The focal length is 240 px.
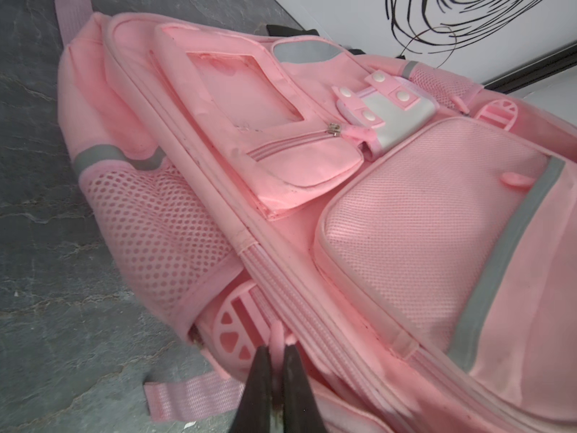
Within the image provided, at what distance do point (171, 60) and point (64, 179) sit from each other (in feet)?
0.359

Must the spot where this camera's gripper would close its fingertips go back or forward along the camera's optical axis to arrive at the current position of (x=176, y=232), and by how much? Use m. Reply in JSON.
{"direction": "forward", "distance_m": 0.029}

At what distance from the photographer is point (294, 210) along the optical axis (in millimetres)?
143

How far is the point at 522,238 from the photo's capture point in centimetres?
15.2

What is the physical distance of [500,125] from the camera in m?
0.243

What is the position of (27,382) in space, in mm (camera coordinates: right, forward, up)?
(-155, 133, -92)

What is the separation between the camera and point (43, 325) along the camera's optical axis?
0.466ft

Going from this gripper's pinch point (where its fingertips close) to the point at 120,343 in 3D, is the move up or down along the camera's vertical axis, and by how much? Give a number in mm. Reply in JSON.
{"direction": "down", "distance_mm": 35}

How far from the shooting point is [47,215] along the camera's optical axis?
0.153 m

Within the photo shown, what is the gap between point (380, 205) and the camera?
0.157 metres

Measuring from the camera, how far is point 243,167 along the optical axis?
0.132 metres

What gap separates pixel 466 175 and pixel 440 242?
0.258ft

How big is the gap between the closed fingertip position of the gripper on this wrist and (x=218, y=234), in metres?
0.059

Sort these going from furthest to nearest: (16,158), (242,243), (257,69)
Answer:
1. (257,69)
2. (16,158)
3. (242,243)

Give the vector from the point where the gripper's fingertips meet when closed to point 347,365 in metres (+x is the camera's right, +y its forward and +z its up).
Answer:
(0.029, 0.005, -0.005)

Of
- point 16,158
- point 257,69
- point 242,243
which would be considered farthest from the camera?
point 257,69

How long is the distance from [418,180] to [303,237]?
103mm

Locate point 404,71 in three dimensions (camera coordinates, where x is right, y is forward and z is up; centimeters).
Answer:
(13.1, 28.4, 15.4)

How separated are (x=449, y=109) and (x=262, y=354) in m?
0.283

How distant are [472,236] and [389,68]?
213 mm

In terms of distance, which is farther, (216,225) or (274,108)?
(274,108)

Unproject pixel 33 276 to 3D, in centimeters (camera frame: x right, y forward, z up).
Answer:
(-16.1, 14.3, -3.5)

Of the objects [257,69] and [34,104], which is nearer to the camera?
[34,104]

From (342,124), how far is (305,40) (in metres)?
0.145

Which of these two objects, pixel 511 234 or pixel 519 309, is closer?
pixel 519 309

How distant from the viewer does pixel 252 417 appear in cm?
6.0

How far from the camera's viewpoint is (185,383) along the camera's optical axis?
191 millimetres
